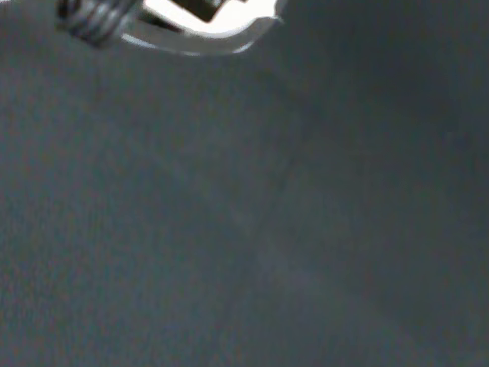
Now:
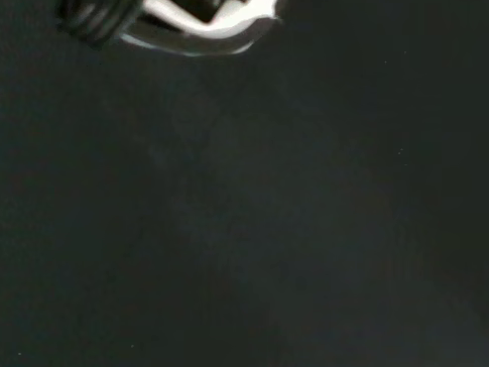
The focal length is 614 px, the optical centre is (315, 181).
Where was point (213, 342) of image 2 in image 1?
out of view
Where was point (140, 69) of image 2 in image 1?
[205, 136]
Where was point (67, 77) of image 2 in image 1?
[139, 157]
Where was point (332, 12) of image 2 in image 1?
[384, 44]
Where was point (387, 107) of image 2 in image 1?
[465, 123]
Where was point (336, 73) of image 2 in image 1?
[401, 100]
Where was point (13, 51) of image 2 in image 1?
[87, 144]
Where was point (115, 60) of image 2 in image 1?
[181, 133]
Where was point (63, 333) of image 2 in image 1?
out of view
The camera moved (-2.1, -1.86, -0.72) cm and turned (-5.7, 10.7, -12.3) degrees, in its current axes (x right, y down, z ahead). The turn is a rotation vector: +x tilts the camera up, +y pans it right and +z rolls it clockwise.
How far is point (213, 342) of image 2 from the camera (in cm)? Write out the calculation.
In image 1: out of view, so can't triangulate
Estimated depth ≈ 39.3 cm
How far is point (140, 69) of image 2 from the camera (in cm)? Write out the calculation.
In image 1: (205, 136)
Lens distortion: small
Without the rotation = (205, 136) rotated by (5.7, -10.7, 12.3) degrees = (99, 33)
Parallax in x = 99 - 140 = -41 px
Pixels from centre = 99 - 315 = -216 px
Depth = (focal length * move right - pixels from centre * move ahead) / parallax = (614 * (-2.1) - (-216) * (-0.72)) / (-41) = (-1289.4 - 155.52) / (-41) = -1444.92 / (-41) = 35.2 cm
